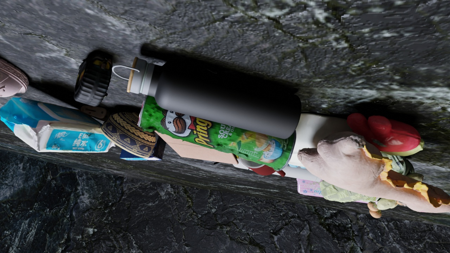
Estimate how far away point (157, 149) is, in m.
0.749
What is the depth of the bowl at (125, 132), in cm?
65.5
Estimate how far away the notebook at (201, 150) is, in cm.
66.5
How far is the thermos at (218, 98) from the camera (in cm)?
40.2
